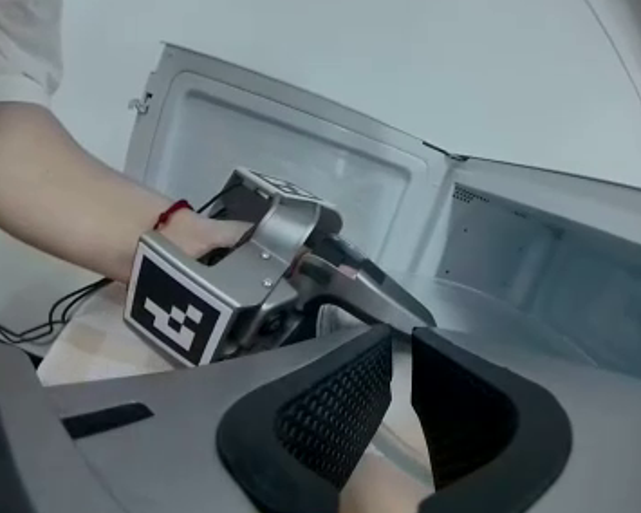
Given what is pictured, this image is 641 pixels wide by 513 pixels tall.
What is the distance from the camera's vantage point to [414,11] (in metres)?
0.526

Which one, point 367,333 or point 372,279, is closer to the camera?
point 367,333

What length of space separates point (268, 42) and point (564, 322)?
32.52 inches

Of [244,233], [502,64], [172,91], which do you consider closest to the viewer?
[244,233]

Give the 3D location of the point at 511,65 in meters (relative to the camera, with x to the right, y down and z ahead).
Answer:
(0.644, -0.650, 0.638)

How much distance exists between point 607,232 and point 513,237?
10.12 inches

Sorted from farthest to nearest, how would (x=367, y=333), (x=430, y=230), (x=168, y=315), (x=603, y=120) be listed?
(x=603, y=120) → (x=430, y=230) → (x=168, y=315) → (x=367, y=333)

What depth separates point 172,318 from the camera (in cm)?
12.9

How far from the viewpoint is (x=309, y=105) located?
250mm

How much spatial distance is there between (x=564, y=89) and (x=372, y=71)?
0.935 meters

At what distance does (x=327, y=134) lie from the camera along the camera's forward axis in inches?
10.35

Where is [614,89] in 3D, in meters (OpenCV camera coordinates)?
(1.622, -0.871, 0.763)

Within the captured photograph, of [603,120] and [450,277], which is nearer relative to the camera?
[450,277]

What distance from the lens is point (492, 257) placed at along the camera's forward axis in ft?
1.158

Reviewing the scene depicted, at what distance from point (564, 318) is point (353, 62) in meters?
0.726

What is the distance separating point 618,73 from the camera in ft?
2.351

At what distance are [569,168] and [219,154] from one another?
1.472m

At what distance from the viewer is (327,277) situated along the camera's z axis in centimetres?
17.3

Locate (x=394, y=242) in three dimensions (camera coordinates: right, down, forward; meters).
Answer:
(0.086, -0.014, 0.315)

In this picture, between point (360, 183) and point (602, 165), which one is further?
point (602, 165)

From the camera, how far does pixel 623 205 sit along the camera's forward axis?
98 mm

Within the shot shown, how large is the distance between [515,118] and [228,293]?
1085 millimetres

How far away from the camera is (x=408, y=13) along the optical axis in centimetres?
52.8
